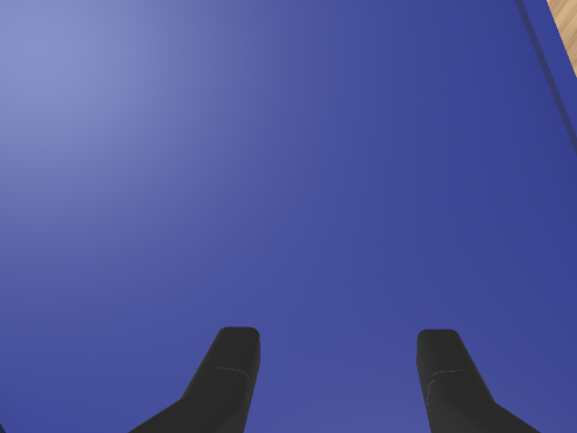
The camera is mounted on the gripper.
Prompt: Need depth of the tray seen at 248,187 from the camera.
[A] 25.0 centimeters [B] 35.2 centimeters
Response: [A]

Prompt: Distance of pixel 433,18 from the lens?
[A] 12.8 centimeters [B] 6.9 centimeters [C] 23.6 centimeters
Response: [C]

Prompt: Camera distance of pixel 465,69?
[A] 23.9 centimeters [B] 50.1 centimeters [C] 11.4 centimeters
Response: [A]

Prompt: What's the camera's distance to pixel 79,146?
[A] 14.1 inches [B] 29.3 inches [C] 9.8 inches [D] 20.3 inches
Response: [C]

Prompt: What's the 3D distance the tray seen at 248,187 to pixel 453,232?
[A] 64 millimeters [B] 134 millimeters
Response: [A]

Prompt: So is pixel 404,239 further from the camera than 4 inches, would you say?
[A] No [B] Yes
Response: [B]

